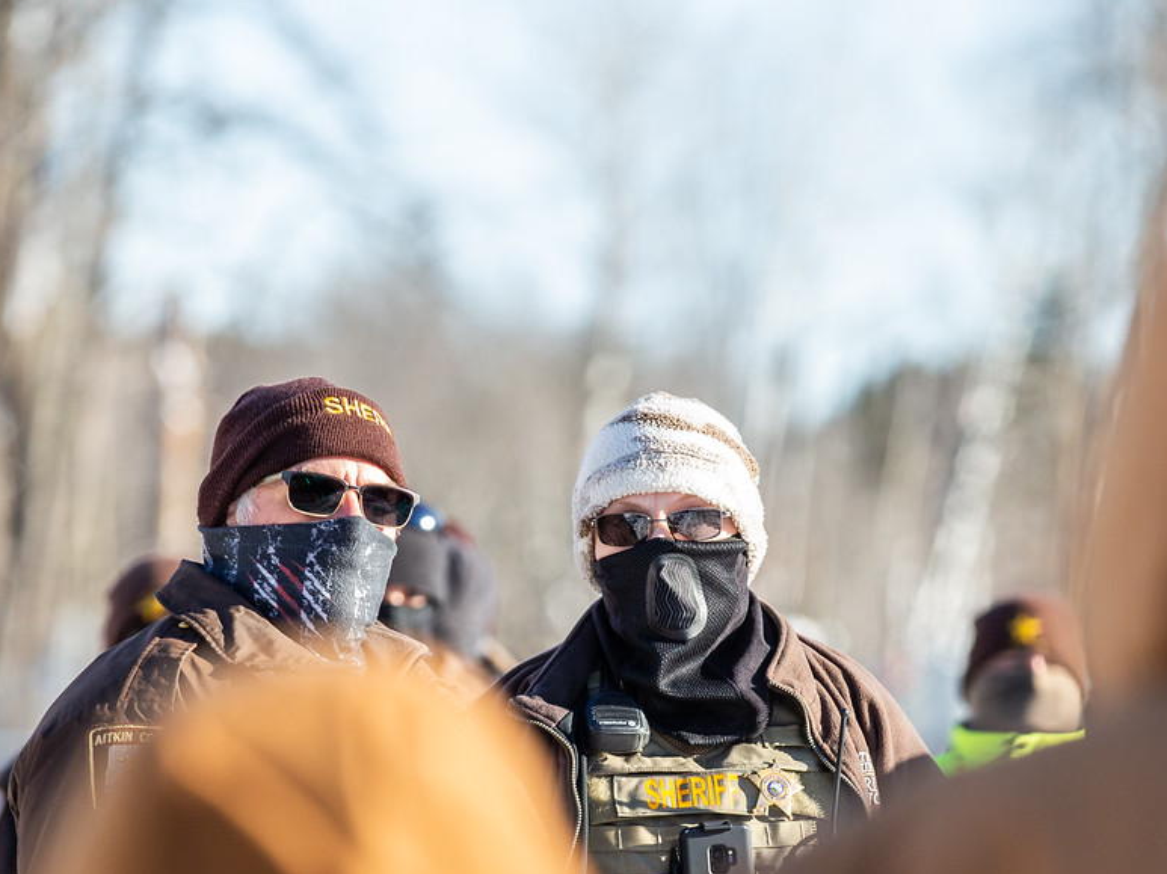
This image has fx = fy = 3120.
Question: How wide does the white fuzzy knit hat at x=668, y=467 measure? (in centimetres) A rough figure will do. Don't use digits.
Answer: twenty-one centimetres

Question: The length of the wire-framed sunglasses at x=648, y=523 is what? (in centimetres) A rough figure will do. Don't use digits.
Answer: sixteen centimetres

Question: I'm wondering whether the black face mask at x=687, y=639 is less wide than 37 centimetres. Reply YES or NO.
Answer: YES

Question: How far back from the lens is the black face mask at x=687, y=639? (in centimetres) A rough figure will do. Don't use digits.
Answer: three hundred seventy-four centimetres

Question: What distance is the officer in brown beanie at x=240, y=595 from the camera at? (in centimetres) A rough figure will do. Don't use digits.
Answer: three hundred sixty-one centimetres

